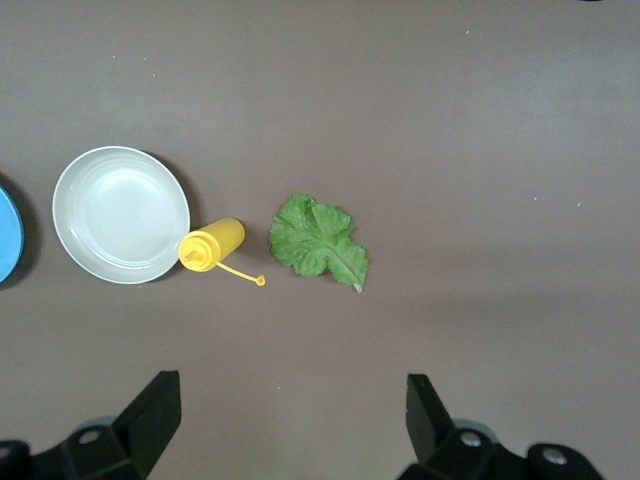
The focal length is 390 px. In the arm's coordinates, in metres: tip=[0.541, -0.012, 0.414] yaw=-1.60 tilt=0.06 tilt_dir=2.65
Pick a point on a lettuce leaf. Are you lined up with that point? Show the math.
Lettuce leaf: at (310, 240)
Spot straight below the gripper: (319, 236)
Offset right in the picture: about -0.014 m
Offset up in the picture: about -0.005 m
Picture right, in the arm's axes = (cos(yaw), sin(yaw)) = (cos(-1.60), sin(-1.60)) = (-0.029, -1.000)
Picture up, in the arm's axes = (-sin(yaw), cos(yaw)) = (1.000, -0.029)
Move = offset right * picture right + offset up * picture up = -0.014 * (-0.029, -1.000) + (-0.005) * (1.000, -0.029) = (-0.005, 0.014) m
Target = tip + move = (0.541, -0.012) + (-0.005, 0.014) = (0.536, 0.002) m
Distance to move = sqrt((-0.005)^2 + 0.014^2) = 0.015 m
Lined up (within 0.02 m)? 0.015 < 0.02, so yes
